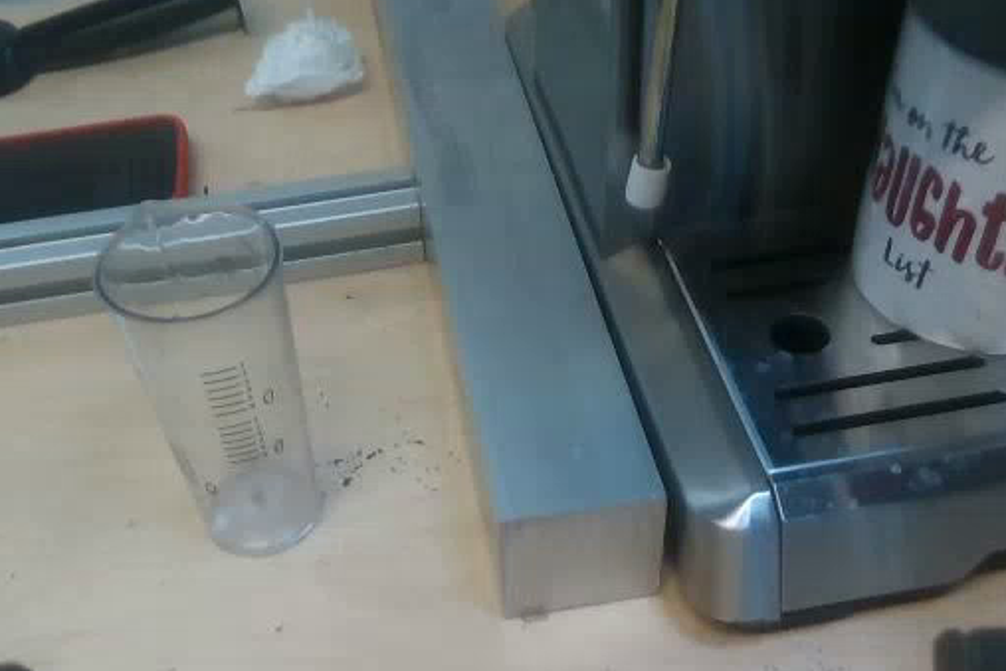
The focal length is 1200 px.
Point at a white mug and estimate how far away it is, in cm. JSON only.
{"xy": [981, 200], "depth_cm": 32.9}
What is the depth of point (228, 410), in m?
0.345
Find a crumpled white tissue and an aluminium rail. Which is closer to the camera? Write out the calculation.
Crumpled white tissue: at (303, 56), depth ~ 57.3 cm
Aluminium rail: at (66, 260), depth ~ 47.0 cm
Compare the depths: 47.0 < 57.3
Closer to the camera: aluminium rail
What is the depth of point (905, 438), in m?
0.348
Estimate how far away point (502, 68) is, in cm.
51.0
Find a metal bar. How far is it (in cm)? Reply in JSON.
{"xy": [502, 289], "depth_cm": 41.4}
